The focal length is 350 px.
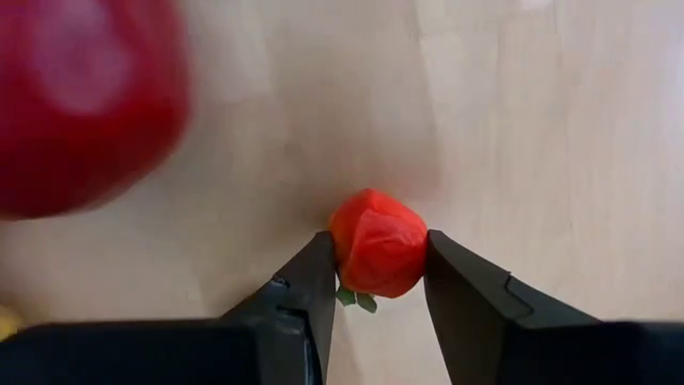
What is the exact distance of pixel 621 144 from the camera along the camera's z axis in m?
0.134

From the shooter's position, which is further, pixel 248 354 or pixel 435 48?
pixel 435 48

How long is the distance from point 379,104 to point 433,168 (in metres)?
0.031

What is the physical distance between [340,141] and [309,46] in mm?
33

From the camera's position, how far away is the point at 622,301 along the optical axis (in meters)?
0.152

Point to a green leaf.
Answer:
[353, 299]

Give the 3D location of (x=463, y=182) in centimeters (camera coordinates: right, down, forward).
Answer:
(4.6, -0.4, 13.2)

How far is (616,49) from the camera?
0.410ft

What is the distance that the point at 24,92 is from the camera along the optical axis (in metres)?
0.059

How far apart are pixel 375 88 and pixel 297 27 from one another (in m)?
0.033

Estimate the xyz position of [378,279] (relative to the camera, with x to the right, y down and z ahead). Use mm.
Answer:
(11, 25, 99)

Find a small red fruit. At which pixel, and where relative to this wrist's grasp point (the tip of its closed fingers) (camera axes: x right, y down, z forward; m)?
(376, 243), offset (-0.001, -0.005, -0.013)

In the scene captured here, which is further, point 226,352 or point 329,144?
point 329,144

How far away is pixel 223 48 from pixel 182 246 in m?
0.071

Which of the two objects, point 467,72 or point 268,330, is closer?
point 268,330

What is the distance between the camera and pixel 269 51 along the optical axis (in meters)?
0.115

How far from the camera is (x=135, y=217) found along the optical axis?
0.404ft

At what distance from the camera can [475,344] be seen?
0.072 meters

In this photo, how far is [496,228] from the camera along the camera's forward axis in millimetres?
138
